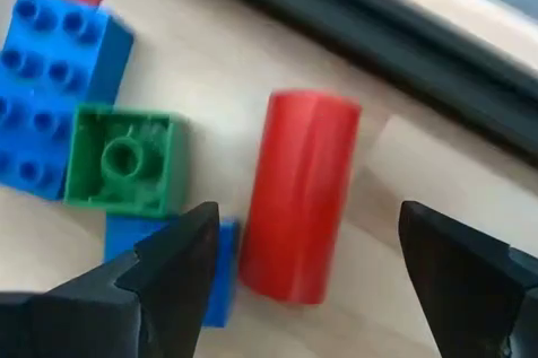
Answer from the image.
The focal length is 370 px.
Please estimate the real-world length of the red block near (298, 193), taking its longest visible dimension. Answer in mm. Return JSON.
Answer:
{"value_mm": 63}
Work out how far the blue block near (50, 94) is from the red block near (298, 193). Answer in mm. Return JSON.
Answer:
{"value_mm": 85}
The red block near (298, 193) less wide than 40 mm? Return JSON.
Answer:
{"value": true}
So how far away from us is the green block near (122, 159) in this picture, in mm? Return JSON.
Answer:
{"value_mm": 115}
